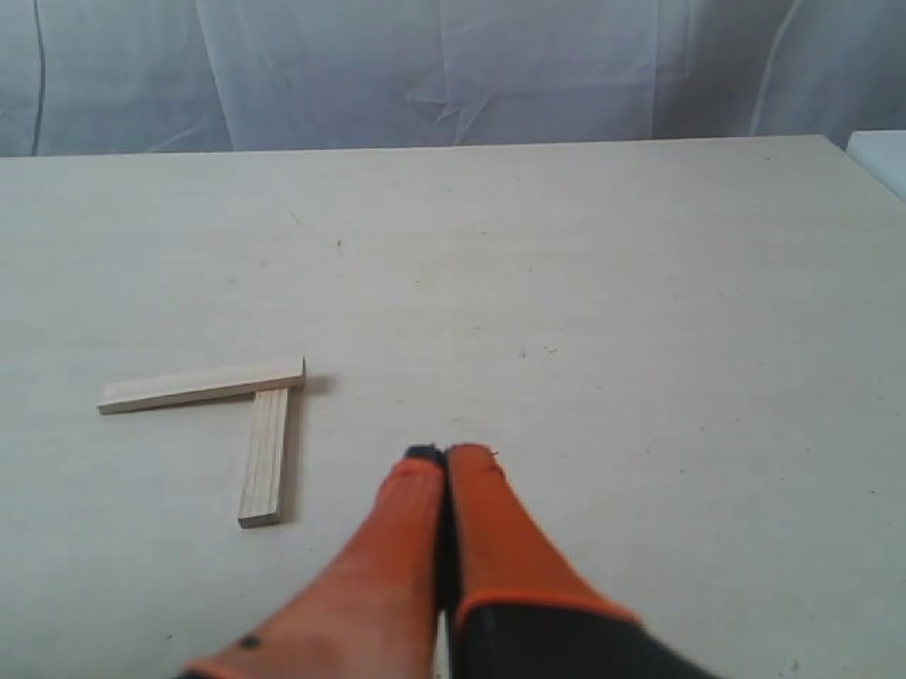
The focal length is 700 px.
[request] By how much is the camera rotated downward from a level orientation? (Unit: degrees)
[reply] 39 deg
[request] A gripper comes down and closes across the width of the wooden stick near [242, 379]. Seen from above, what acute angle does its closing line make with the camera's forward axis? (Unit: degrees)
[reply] 5 deg
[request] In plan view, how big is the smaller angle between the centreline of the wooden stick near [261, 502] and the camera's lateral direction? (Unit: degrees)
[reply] 82 deg
